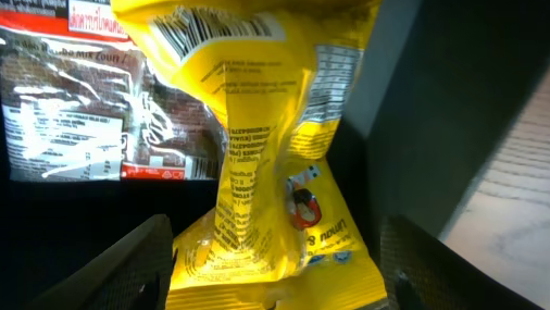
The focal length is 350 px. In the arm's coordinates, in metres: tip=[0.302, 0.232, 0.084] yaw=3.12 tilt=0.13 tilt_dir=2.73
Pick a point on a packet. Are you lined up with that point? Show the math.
Packet: pixel (255, 49)
Spot straight below the gripper: (262, 169)
Offset right in the image ~ -0.001 m
Offset up in the image ~ 0.039 m
Image right, in the arm's axes = (cos(yaw), sin(yaw)) = (cos(3.12), sin(3.12)) = (-1.000, 0.022)
Image up, in the arm's axes = (-sin(yaw), cos(yaw)) = (-0.022, -1.000)
Move = offset right * image right + offset up * image up = -0.001 * (-1.000, 0.022) + 0.039 * (-0.022, -1.000) = (0.000, -0.039) m
Goal = tip + move = (0.302, 0.232) + (0.000, -0.039) = (0.302, 0.193) m
Distance to move = sqrt(0.000**2 + (-0.039)**2) = 0.039 m
Lined up (within 0.02 m)? 0.039 >= 0.02, so no
